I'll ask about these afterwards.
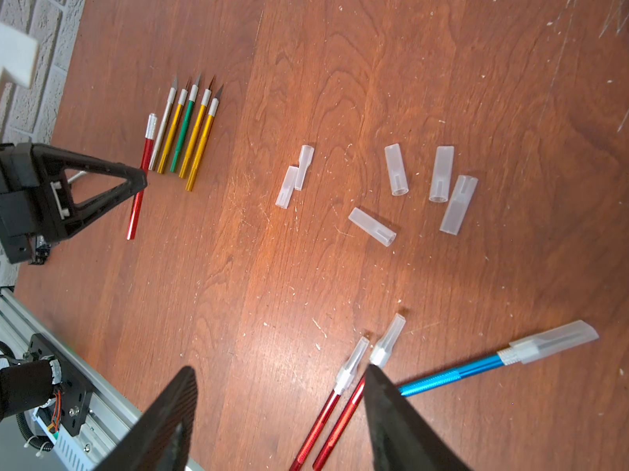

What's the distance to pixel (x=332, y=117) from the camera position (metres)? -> 0.263
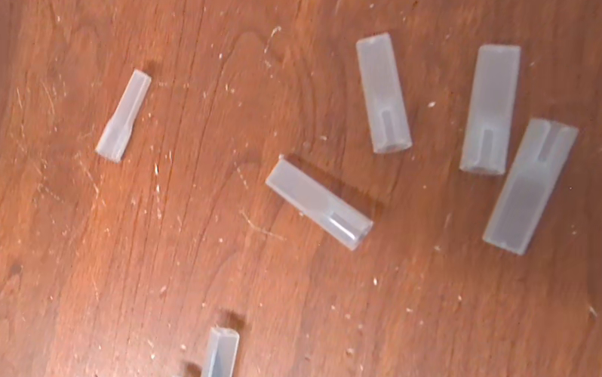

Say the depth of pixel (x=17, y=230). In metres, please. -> 0.235
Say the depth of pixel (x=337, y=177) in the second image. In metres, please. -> 0.213
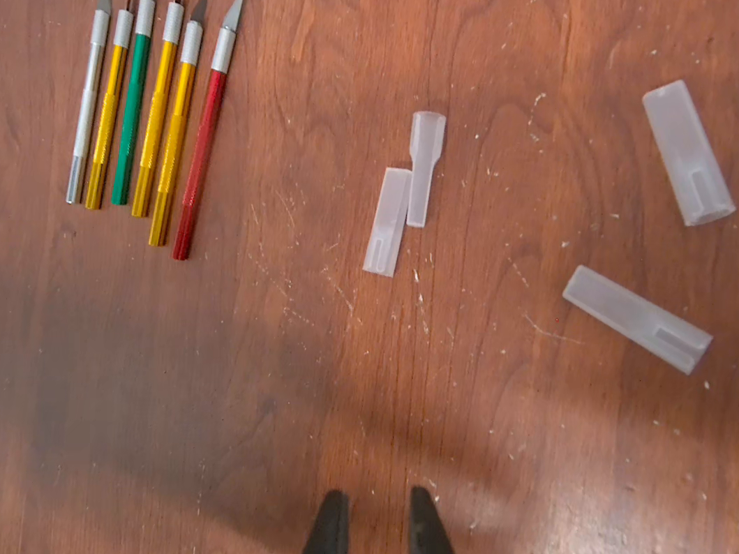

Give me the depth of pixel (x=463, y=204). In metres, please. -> 0.176
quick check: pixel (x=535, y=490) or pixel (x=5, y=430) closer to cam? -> pixel (x=535, y=490)
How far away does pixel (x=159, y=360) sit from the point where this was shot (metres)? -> 0.258
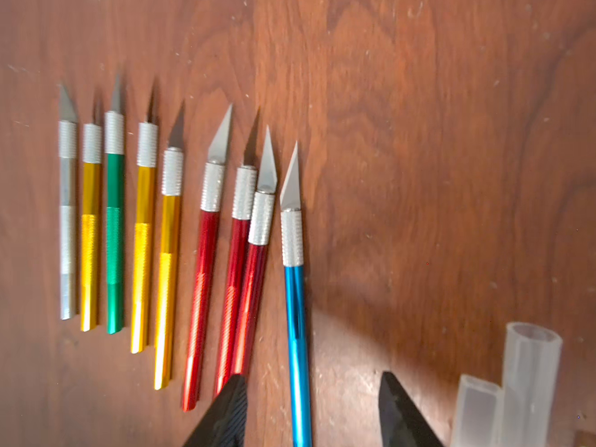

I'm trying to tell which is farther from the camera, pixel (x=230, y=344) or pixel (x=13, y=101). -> pixel (x=13, y=101)
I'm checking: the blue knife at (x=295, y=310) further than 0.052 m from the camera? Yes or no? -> Yes.
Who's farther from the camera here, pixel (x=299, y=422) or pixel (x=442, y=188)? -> pixel (x=299, y=422)
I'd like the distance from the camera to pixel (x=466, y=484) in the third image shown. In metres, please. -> 0.173
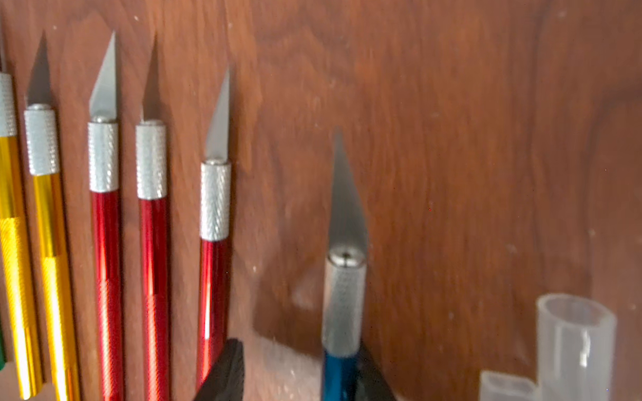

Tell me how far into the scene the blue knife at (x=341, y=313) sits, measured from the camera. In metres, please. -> 0.097
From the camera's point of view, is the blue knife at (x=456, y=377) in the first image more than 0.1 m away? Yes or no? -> Yes.
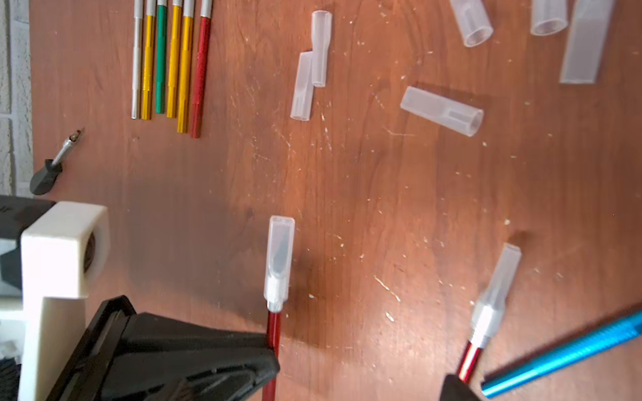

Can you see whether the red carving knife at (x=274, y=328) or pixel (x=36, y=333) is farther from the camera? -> red carving knife at (x=274, y=328)
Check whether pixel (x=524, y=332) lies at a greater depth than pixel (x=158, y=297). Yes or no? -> No.
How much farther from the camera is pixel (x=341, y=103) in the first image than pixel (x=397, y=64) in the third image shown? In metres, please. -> 0.070
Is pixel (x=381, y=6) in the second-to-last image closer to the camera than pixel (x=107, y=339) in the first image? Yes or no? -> Yes.
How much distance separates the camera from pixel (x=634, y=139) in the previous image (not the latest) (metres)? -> 0.078
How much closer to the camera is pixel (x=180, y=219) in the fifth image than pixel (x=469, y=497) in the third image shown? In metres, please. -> 0.063
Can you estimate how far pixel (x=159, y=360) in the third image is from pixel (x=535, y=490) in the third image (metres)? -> 0.196
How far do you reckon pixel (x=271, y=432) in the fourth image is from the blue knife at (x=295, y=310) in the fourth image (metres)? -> 0.057
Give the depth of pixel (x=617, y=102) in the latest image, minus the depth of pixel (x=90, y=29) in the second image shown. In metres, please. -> -0.096
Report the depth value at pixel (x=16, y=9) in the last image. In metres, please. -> 0.580
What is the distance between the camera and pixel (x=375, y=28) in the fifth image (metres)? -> 0.084
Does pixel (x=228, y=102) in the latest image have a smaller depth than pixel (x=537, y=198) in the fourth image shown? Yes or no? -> No.
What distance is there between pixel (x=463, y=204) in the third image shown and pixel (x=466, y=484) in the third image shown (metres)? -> 0.095
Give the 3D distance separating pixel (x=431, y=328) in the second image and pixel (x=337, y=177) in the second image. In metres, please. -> 0.058
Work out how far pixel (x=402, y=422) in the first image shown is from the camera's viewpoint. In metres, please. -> 0.074
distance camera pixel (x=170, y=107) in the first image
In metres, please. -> 0.347
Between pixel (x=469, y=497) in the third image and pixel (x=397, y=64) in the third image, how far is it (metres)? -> 0.159
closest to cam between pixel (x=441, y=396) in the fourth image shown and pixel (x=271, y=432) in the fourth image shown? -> pixel (x=441, y=396) in the fourth image shown
